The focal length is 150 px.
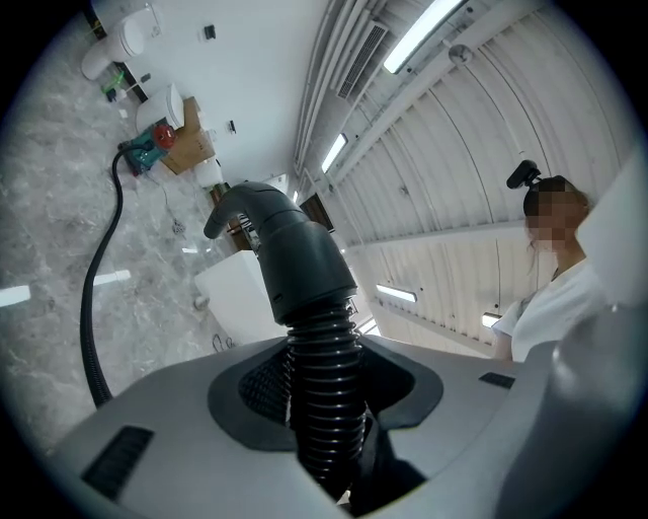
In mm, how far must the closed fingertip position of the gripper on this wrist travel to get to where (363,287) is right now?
4923

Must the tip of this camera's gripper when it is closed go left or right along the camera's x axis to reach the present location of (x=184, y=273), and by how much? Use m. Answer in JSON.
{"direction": "left", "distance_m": 1.277}

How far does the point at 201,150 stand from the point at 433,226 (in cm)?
334.0

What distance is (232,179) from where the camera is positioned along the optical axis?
3.72 metres

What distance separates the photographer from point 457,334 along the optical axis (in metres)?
2.10

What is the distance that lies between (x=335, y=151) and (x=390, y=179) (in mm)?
1103

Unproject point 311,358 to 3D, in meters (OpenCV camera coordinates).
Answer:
(-0.007, 0.063, 0.089)

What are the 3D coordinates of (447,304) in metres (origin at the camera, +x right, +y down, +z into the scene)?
(2.145, 0.754, 2.163)

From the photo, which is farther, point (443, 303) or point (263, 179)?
point (263, 179)

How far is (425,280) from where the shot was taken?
2442 mm

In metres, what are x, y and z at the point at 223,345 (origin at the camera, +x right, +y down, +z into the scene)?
(-0.918, 0.779, 1.165)

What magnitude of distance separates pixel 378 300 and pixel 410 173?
3777mm

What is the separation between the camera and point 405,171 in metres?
1.84

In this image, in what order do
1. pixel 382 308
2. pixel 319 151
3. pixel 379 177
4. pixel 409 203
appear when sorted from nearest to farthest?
1. pixel 409 203
2. pixel 379 177
3. pixel 319 151
4. pixel 382 308

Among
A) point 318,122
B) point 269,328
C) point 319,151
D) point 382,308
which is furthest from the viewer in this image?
point 382,308

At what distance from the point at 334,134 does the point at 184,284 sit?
3504 mm

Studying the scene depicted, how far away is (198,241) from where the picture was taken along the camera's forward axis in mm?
1661

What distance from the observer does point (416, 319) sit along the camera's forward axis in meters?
3.01

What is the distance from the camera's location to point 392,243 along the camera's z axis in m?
2.60

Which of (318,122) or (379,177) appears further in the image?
(318,122)

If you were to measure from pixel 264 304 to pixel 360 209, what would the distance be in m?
2.83

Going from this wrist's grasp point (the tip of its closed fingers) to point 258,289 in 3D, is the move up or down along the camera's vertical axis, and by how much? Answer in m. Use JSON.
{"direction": "down", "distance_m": 0.220}

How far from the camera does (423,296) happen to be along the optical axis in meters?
2.66

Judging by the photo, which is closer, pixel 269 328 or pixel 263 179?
pixel 269 328

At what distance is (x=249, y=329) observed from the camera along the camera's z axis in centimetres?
136.8

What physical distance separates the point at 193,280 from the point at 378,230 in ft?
10.43

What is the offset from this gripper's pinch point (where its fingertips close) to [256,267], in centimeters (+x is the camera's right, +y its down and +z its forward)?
(-78.5, 1.9, 161.0)
